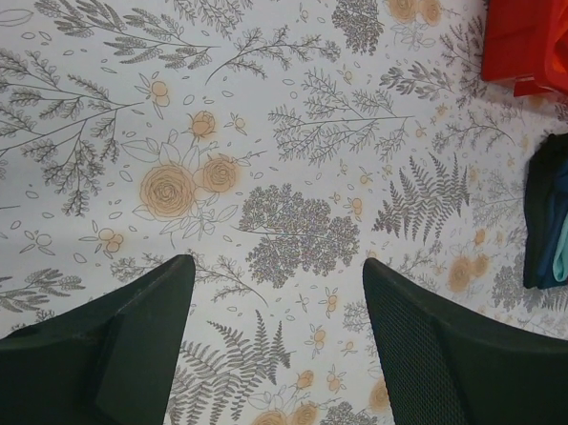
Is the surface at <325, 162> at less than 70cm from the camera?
Yes

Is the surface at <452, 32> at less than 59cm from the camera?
Yes

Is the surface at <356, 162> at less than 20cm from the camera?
No

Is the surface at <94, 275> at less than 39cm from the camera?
Yes

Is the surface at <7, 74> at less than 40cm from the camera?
Yes

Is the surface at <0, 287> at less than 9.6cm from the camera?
No

